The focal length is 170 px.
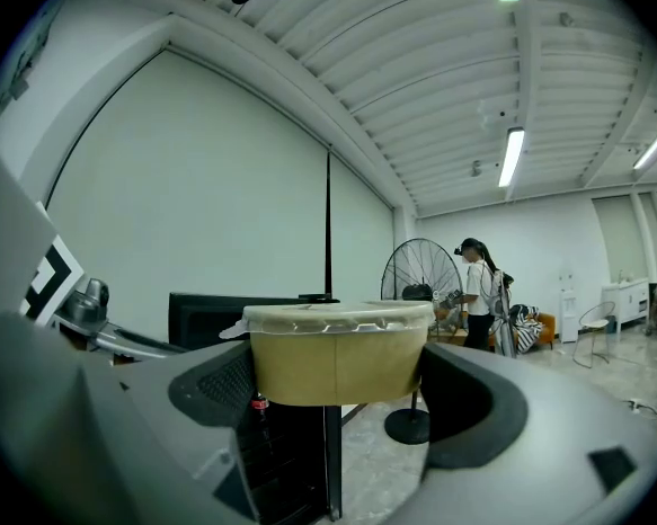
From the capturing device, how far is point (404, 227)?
280.4 cm

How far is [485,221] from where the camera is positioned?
100.35 inches

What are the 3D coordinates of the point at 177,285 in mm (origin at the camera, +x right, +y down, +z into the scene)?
(-696, 105, 641)

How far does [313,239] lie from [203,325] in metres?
1.13

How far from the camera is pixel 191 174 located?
2.353ft

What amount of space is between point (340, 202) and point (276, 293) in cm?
115.0

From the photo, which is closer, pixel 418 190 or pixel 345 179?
pixel 345 179

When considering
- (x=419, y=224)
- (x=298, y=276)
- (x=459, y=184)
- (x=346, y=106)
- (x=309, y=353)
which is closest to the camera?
(x=309, y=353)

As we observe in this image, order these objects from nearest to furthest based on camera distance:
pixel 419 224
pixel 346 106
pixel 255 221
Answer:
1. pixel 255 221
2. pixel 346 106
3. pixel 419 224

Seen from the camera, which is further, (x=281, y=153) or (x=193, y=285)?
(x=281, y=153)

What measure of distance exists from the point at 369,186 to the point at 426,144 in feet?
3.26

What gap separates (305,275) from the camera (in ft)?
4.08

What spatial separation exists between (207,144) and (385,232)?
244.2cm

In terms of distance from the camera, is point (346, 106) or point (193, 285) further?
point (346, 106)

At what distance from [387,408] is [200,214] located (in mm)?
2067

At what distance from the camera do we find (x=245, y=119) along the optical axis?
3.166ft

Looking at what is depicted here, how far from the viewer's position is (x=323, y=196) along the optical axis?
59.98 inches

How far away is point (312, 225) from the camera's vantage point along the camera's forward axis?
1.36 m

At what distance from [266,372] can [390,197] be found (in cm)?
304.6

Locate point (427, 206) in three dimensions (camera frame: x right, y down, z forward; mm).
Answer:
(2164, -1229, 3310)

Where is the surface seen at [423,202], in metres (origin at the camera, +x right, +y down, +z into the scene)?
(1.982, -1.275, 3.190)

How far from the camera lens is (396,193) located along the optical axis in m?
2.60

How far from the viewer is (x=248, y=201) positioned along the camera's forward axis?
972mm
